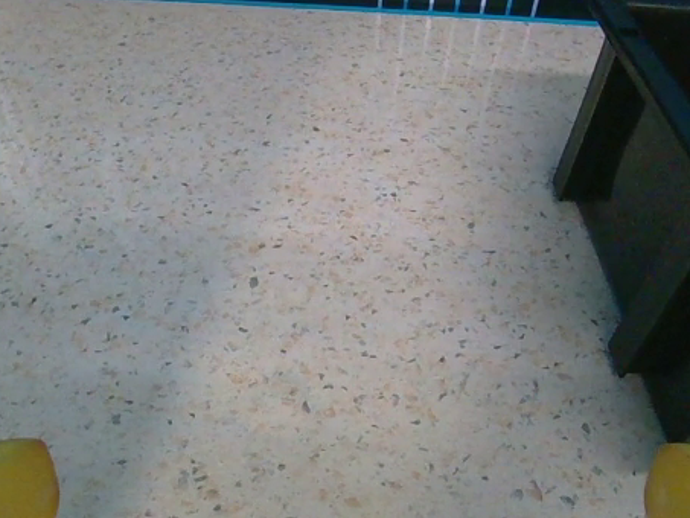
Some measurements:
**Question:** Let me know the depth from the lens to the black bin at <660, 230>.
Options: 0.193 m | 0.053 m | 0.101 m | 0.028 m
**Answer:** 0.193 m

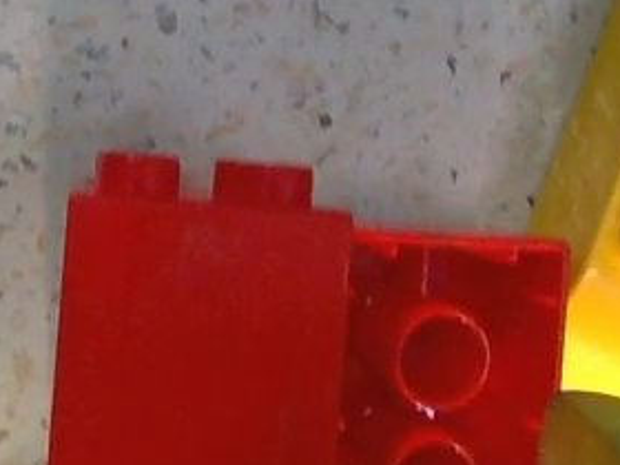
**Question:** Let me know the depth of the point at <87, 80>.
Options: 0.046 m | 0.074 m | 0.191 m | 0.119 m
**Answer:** 0.119 m

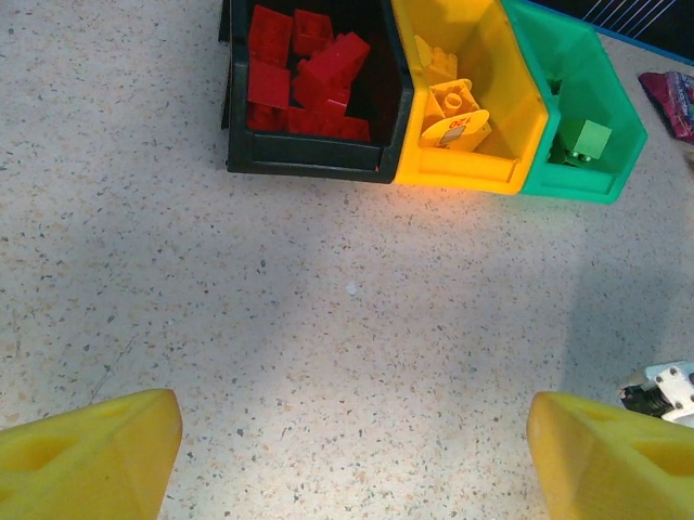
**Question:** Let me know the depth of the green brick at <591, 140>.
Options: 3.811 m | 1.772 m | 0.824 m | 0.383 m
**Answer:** 0.383 m

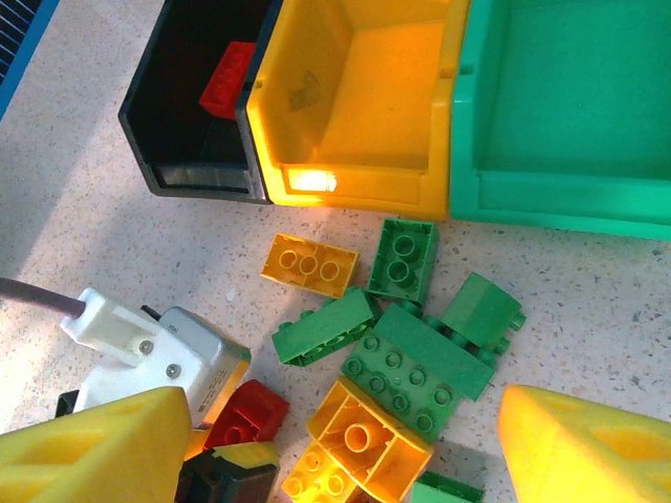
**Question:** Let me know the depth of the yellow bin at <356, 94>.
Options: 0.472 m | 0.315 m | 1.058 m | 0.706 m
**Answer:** 0.315 m

